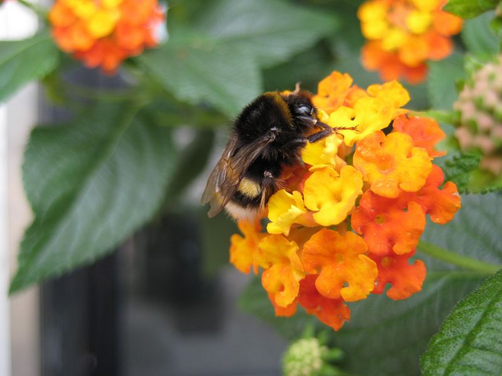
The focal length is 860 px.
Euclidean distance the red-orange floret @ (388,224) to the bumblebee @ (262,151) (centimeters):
1.8
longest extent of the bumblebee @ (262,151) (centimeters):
1.8
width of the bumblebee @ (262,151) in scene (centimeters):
0.7
